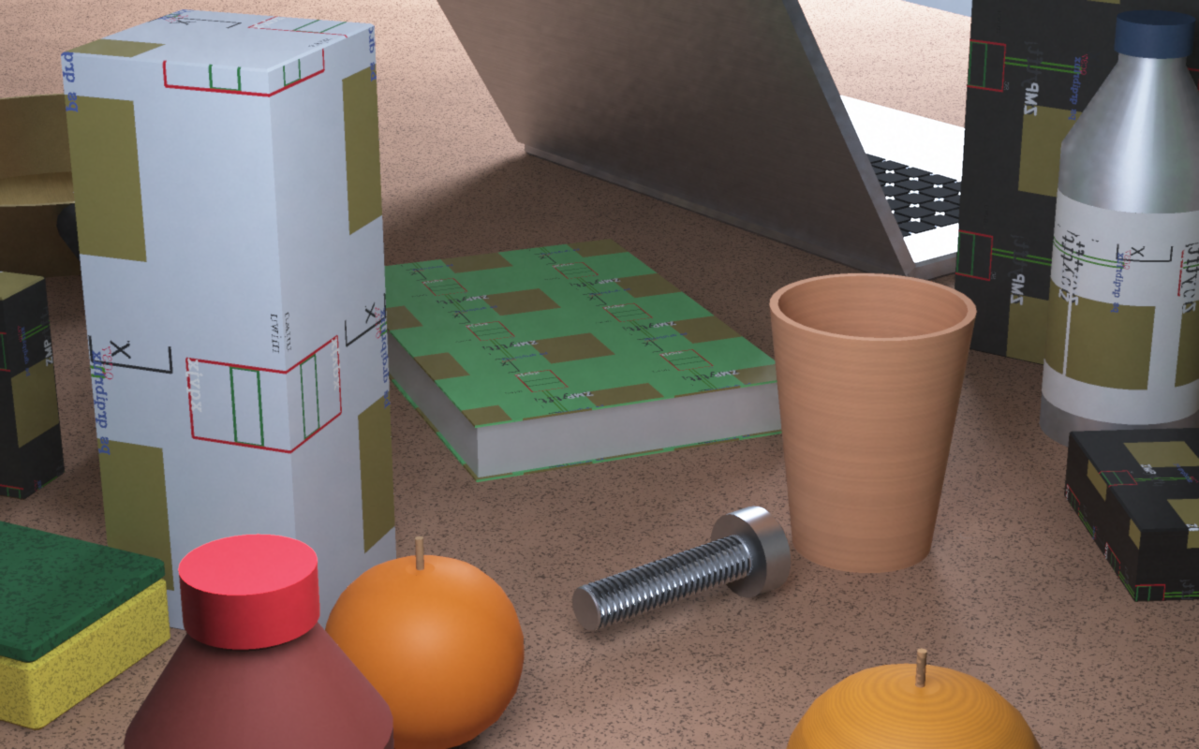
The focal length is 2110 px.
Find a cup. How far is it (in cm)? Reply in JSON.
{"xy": [867, 412], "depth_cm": 73.1}
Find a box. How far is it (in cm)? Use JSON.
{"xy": [235, 286], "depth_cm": 66.5}
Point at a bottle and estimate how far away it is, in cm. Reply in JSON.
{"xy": [1128, 244], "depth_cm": 82.7}
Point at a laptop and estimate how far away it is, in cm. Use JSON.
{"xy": [721, 123], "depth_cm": 108.1}
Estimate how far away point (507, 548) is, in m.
0.781
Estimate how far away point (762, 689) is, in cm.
68.3
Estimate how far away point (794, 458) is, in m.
0.758
